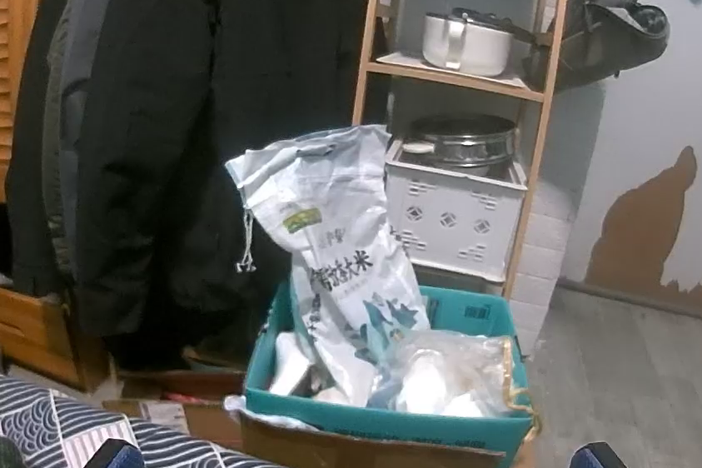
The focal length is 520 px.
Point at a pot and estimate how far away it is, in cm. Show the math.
Pixel: (455, 141)
Endpoints: (411, 130), (515, 151)
Apparent size = sqrt((515 - 411)**2 + (151 - 130)**2) = 106 px
True size ~ 19.0 cm
Depth = focal length * true size / apparent size = 520 * 19.0 / 106 = 93.2 cm
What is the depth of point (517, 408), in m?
0.580
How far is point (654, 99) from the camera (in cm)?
130.4
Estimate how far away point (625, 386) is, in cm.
125.5
